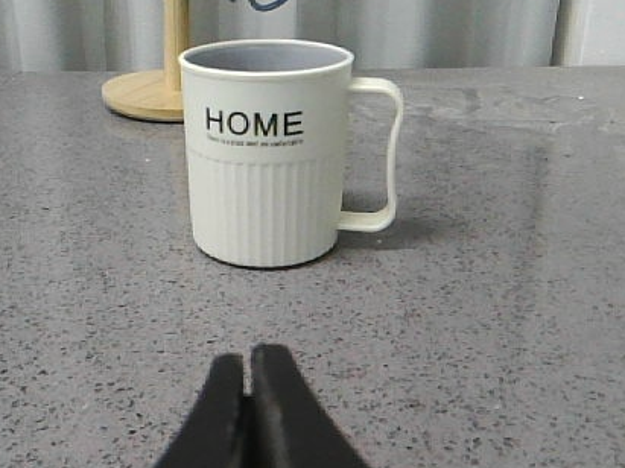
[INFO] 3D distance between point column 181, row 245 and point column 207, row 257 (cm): 2.0
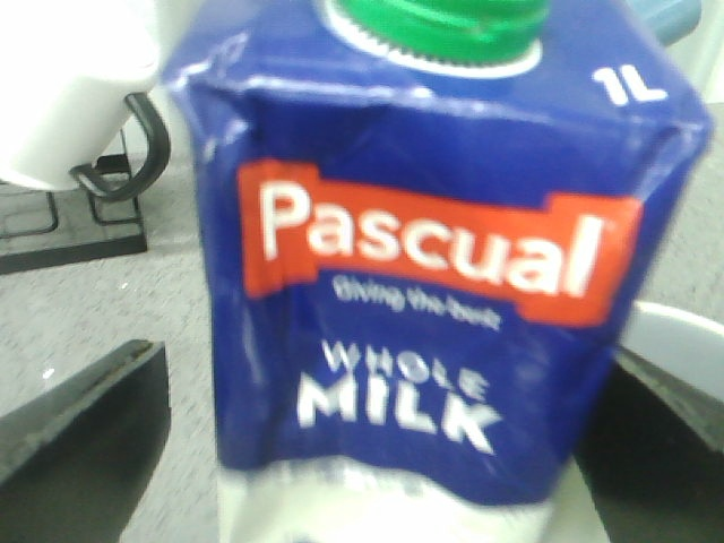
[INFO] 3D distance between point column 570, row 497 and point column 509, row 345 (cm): 7.8
